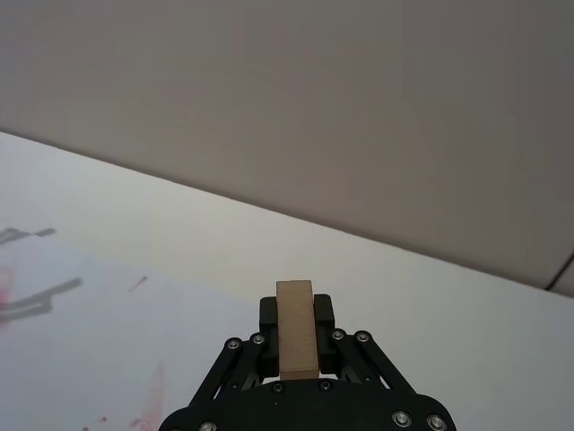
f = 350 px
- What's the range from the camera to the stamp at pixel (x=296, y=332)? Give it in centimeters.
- The depth is 15cm.
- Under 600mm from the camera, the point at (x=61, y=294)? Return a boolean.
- True
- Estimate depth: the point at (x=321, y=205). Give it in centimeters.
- Depth: 42cm.
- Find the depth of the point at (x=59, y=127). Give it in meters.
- Somewhere near 0.46m.
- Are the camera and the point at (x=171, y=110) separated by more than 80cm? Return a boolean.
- False
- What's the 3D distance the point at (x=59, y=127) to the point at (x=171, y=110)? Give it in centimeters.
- About 18cm apart.
